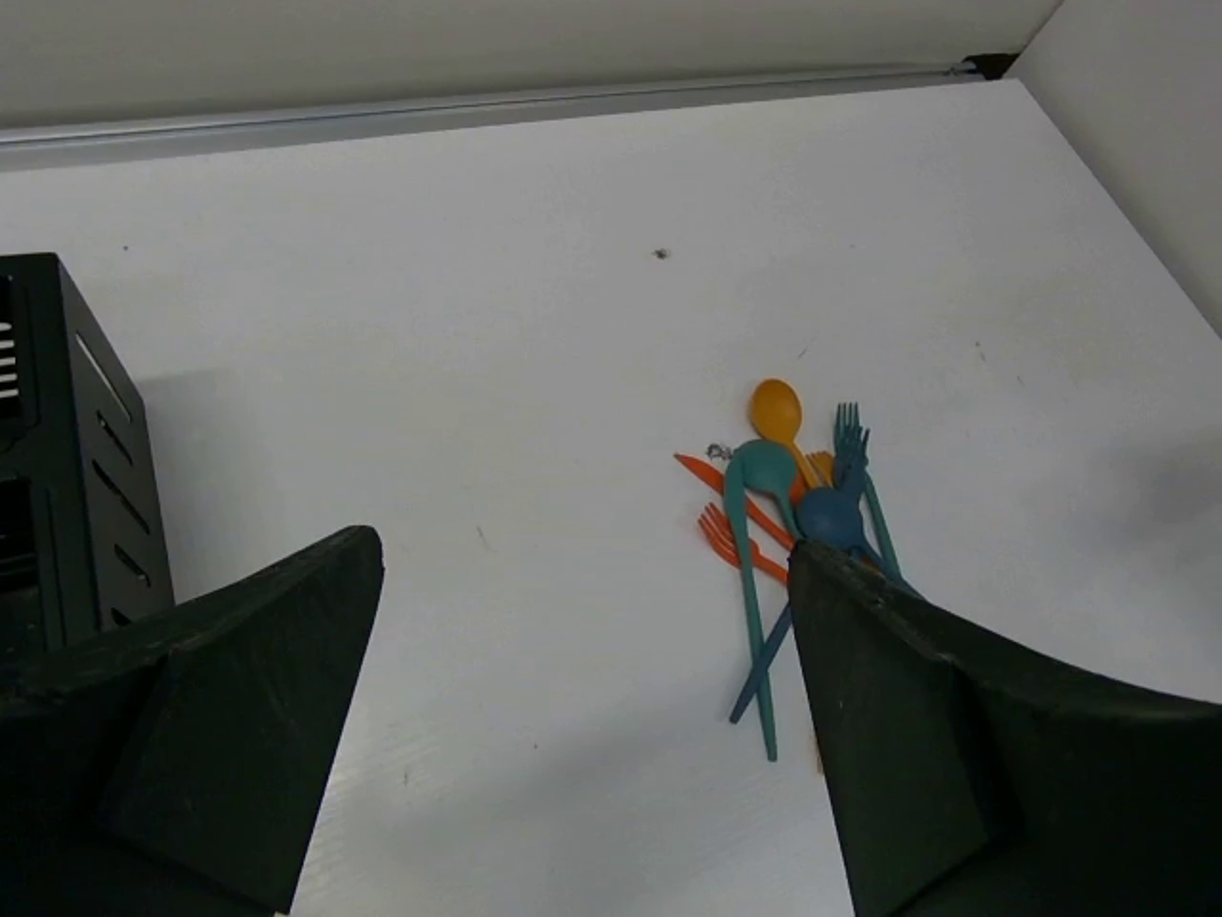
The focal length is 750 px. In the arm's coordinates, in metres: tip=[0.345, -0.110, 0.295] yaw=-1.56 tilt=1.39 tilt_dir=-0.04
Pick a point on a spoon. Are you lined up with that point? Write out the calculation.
Spoon: pixel (774, 402)
Where the gripper would land if lowered straight down: (463, 745)
Error right in the image ≈ 0.188 m
Error up in the image ≈ 0.230 m
Image right, in the arm's axes = (cos(yaw), sin(yaw)) = (cos(-1.56), sin(-1.56)) = (0.011, -1.000)
Image up, in the arm's axes = (-sin(yaw), cos(yaw)) = (1.000, 0.011)
Move = error right × image right + error up × image up = 0.188 × (0.011, -1.000) + 0.230 × (1.000, 0.011) = (0.232, -0.185) m
Goal = tip + move = (0.345, -0.110) + (0.232, -0.185) = (0.577, -0.295) m
Length of the move = √(0.232² + (-0.185)²) = 0.297 m
Lined up (within 0.02 m)? 0.297 ≥ 0.02, so no
